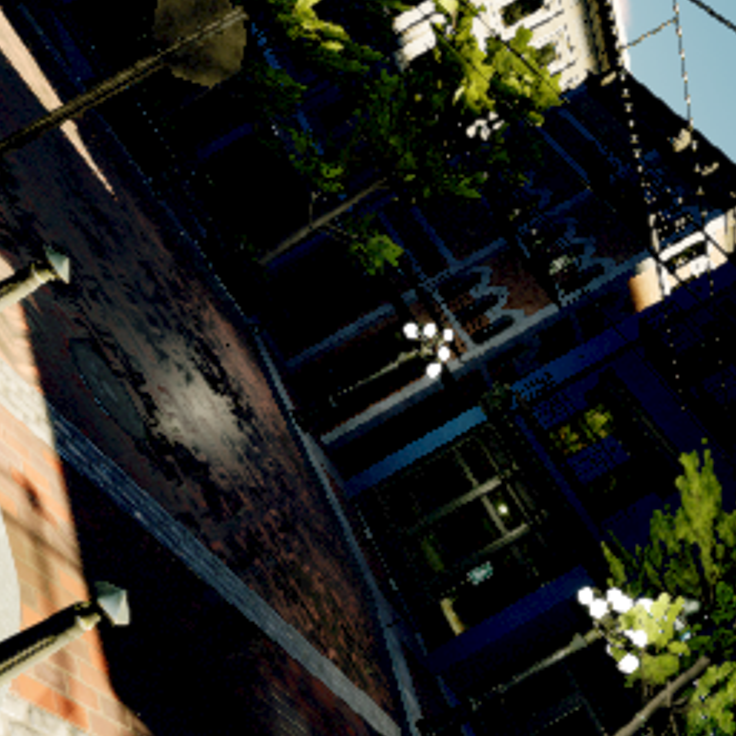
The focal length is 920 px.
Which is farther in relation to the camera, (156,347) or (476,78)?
(476,78)

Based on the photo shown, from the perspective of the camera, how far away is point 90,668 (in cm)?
516

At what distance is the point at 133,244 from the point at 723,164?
15.0 m

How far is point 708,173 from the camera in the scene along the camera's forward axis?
23.3 meters

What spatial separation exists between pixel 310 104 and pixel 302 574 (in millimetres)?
19816

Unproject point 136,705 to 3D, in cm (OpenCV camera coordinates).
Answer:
(-135, 198, 535)

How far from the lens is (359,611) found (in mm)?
14098

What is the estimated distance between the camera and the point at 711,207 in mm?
22537

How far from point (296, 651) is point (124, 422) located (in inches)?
109

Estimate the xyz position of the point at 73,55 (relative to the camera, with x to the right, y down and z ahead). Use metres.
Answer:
(-5.26, -5.48, 20.20)

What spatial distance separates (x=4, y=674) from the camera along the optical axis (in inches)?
143

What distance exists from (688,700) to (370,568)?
783 centimetres

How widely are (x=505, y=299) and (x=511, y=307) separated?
0.37 meters

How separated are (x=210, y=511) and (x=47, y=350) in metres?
2.36

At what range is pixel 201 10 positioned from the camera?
260 inches

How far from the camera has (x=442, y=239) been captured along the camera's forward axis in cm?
2571

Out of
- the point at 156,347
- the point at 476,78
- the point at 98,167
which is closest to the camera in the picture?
the point at 156,347

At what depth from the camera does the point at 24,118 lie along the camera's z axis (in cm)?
1297

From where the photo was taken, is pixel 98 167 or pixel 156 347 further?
pixel 98 167

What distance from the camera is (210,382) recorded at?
13992mm

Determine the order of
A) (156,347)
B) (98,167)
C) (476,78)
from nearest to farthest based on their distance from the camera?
1. (156,347)
2. (98,167)
3. (476,78)

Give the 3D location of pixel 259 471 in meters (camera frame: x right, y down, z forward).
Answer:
(-1.48, 1.53, 13.36)
